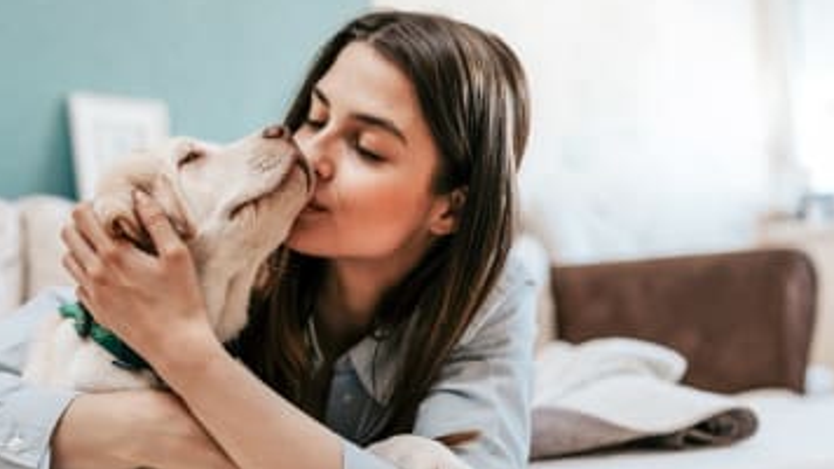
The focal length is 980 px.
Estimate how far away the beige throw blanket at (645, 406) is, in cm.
150.3
